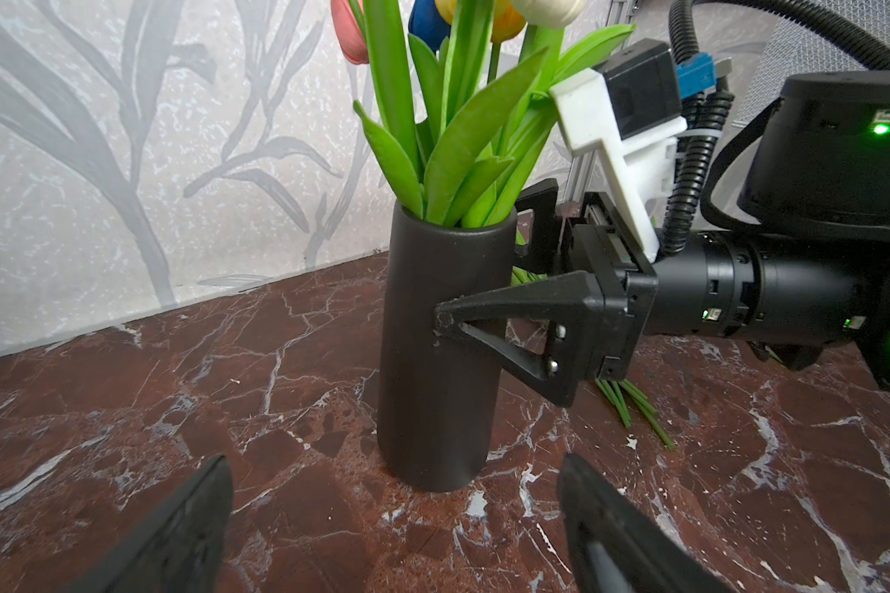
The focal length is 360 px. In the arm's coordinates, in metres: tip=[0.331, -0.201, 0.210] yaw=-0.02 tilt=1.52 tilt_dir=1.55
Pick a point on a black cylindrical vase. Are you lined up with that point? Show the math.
Black cylindrical vase: pixel (440, 381)
Where the gripper would land if it went straight down: below the picture
Gap right in the picture ≈ 0.032 m
Gap up in the picture ≈ 0.109 m
Picture right, in the arm's axes = (cos(yaw), sin(yaw)) = (cos(-0.02), sin(-0.02)) = (1.000, -0.020)
Picture up, in the arm's axes = (-sin(yaw), cos(yaw)) = (0.020, 1.000)
Move = gap right × picture right + gap up × picture up = 0.032 × (1.000, -0.020) + 0.109 × (0.020, 1.000) = (0.034, 0.108) m
Goal = tip + move = (0.331, -0.201) + (0.034, 0.108) = (0.365, -0.093) m
Length of the move = √(0.034² + 0.108²) = 0.113 m
Lined up (within 0.02 m)? 0.113 ≥ 0.02, so no
